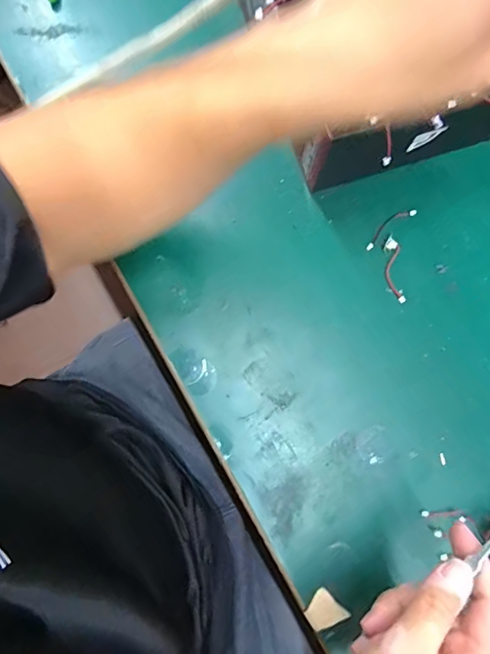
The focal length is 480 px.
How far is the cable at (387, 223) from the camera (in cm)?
41.7
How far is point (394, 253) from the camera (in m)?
0.407
